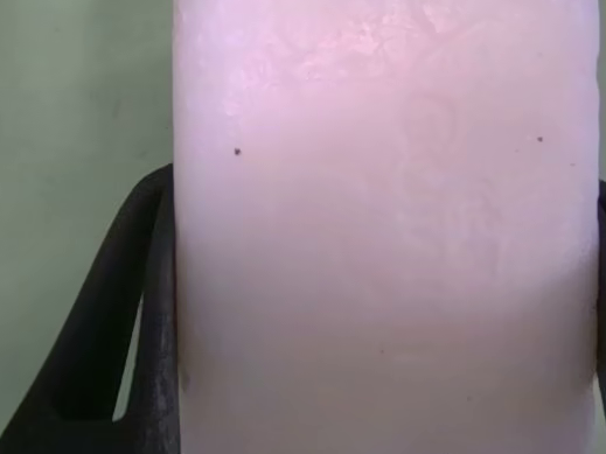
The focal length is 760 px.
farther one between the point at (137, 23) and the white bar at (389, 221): The point at (137, 23)
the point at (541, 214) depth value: 11 cm
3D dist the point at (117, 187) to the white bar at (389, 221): 7 cm
